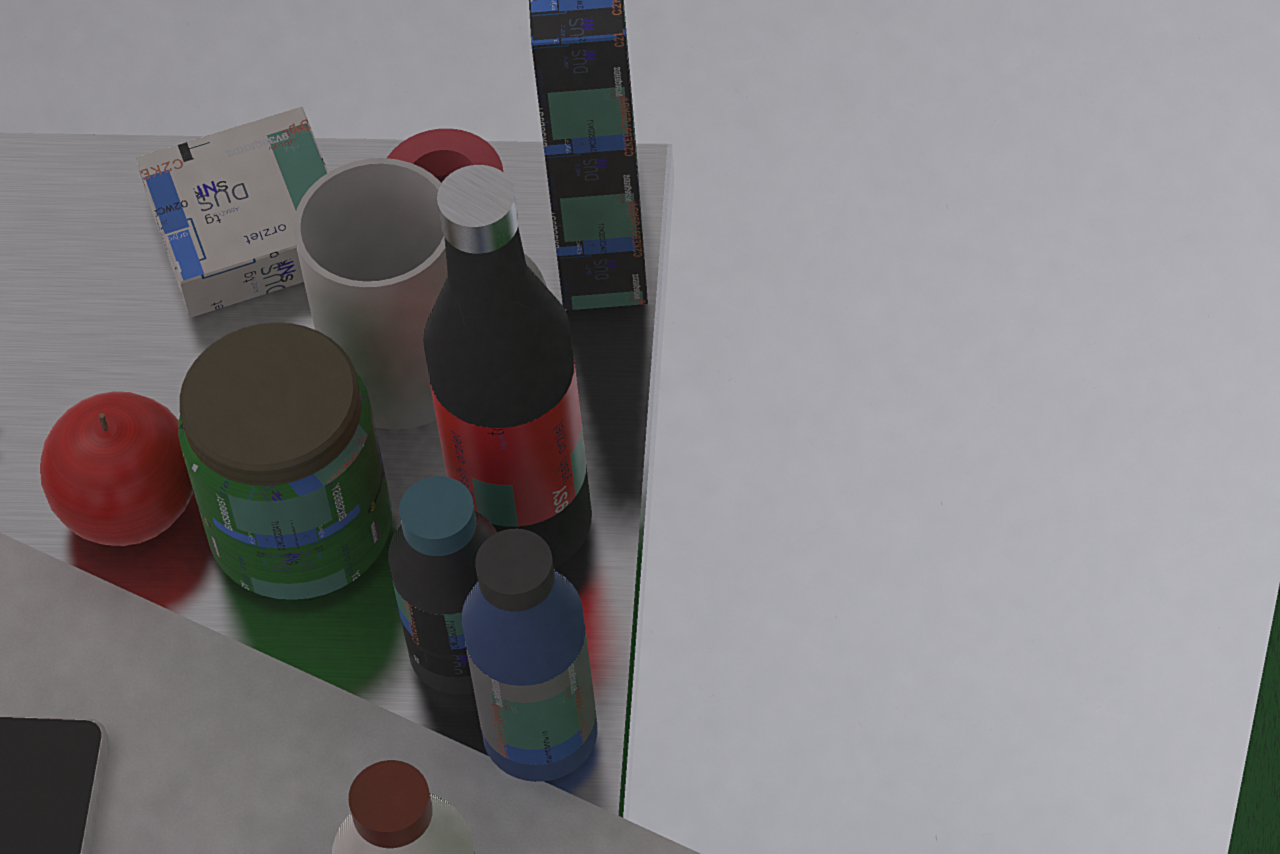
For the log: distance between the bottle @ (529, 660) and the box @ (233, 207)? 0.33 metres
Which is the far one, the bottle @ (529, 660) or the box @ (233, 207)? the box
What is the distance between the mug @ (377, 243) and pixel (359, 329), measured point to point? 0.07 metres
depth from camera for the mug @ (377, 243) 1.56 metres
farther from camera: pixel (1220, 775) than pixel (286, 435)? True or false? true
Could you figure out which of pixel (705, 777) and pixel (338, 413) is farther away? pixel (705, 777)
